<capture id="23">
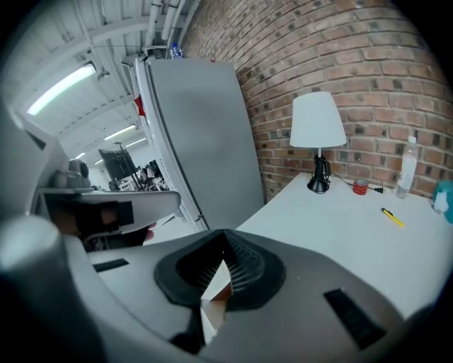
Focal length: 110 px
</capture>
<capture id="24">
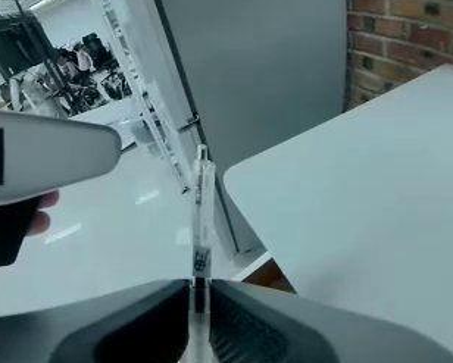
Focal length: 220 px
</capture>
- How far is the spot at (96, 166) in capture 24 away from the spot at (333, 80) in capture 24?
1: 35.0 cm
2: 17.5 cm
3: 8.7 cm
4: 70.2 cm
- 4
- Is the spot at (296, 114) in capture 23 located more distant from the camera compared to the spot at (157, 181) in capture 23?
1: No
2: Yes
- 1
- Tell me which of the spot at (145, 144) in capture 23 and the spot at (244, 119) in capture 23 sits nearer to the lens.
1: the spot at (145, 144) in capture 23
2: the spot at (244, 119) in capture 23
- 2
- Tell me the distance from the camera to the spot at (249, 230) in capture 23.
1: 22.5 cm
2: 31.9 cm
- 2
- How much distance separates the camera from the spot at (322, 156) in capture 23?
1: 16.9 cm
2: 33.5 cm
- 2
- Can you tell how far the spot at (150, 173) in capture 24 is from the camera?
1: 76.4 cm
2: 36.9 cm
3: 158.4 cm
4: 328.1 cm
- 3
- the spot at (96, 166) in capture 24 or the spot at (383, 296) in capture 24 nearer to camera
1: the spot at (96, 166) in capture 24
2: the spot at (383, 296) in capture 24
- 1
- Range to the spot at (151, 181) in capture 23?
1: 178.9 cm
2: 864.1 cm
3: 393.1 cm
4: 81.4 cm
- 3
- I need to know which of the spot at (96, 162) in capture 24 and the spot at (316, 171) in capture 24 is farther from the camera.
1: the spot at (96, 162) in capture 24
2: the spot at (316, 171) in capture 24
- 2
